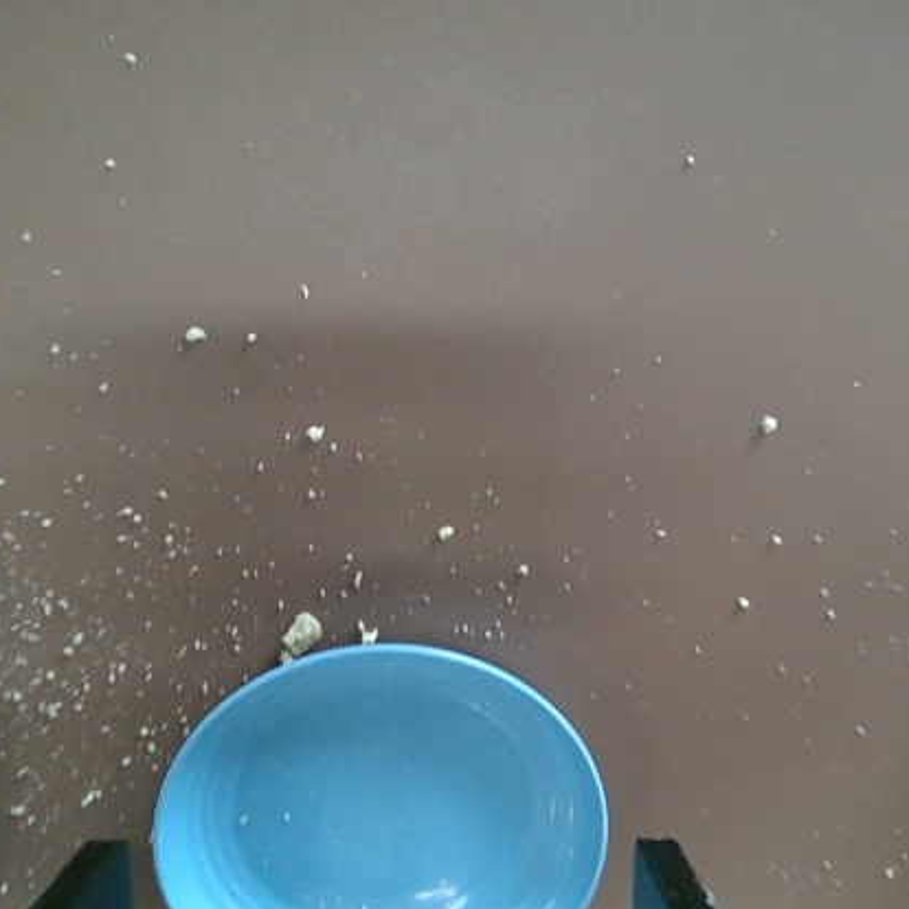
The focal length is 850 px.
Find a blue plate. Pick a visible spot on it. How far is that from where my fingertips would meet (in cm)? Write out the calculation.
Where the fingertips would meet: pixel (386, 858), depth ≈ 16.4 cm
Blue plate: pixel (380, 824), depth ≈ 39.0 cm
Forward = object depth - fingertip depth = 39.0 - 16.4 = 22.6 cm
Right of the fingertips ≈ -1.7 cm
Down from the fingertips ≈ 7.0 cm
Distance = √(forward² + right² + down²) = √(22.6² + (-1.7)² + 7.0²) = 23.7 cm
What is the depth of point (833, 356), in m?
0.343
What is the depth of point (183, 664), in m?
0.362
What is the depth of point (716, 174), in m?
0.317
